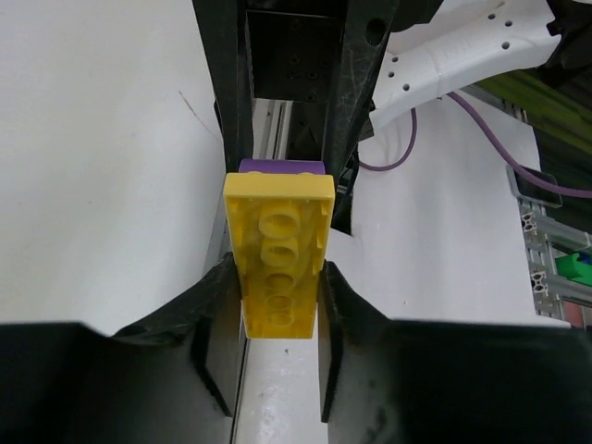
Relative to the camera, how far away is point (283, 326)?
0.510 feet

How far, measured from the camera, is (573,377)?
30 mm

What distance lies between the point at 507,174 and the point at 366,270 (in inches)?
17.24

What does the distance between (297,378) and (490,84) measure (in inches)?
31.70

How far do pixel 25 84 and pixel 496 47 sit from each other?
0.508 meters

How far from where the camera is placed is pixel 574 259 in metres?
0.723

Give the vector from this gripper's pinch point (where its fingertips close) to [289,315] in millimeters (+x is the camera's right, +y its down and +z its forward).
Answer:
(4, 21, 1)

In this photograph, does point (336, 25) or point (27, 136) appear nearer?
point (336, 25)

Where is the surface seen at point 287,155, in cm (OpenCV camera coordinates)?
(-1.2, -9.5, 50.0)

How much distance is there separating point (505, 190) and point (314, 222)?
28.87 inches

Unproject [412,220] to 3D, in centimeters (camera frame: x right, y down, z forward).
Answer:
(18.6, -0.8, 58.2)

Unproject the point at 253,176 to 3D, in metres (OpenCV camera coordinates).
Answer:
(-0.013, -0.015, 0.112)

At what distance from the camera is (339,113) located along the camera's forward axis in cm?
14.2

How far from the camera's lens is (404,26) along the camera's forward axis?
0.246m

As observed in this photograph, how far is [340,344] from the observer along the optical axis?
0.072 meters

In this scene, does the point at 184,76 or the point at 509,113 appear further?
the point at 509,113

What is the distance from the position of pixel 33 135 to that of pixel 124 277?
186 mm

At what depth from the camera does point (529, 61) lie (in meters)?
0.366

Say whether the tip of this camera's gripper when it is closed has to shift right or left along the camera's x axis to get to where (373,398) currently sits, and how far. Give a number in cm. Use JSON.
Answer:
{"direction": "right", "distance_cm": 1.8}

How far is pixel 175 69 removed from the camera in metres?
0.495

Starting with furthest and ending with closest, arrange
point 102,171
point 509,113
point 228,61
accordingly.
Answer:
point 509,113 > point 102,171 > point 228,61

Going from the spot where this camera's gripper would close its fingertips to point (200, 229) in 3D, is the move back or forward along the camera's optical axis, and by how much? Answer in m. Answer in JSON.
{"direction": "forward", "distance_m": 0.284}

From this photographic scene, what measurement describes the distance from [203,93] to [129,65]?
0.098m

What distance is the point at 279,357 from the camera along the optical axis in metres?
0.416

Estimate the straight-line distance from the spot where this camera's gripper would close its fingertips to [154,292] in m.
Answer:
0.286

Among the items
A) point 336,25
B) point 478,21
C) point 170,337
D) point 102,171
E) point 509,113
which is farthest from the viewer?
point 509,113

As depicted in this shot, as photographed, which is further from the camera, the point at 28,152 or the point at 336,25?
the point at 28,152
